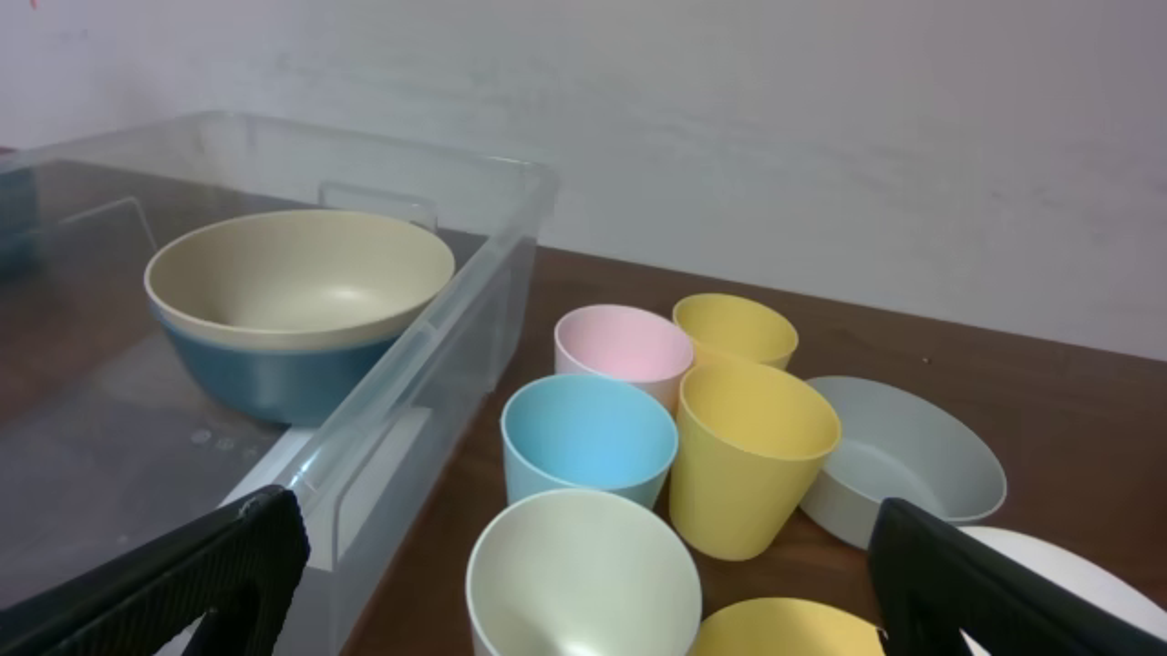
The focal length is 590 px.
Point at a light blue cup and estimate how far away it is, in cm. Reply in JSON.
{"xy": [589, 429], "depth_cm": 29.6}
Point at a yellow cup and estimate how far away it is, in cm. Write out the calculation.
Position in the image: (759, 425)
Endpoints: (742, 558), (766, 366)
Size in the image = √((766 − 742)² + (558 − 366)²) = 193 px
Real size ≈ 9.9 cm
Distance from the camera = focal length × real size / size in the image = 590 × 9.9 / 193 = 30.3 cm
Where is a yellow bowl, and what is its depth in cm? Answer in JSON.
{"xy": [768, 627], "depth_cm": 23.0}
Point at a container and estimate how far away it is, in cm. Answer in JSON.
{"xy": [128, 454], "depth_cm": 31.3}
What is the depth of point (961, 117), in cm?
49.9
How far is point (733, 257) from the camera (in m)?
0.598
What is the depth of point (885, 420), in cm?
38.5
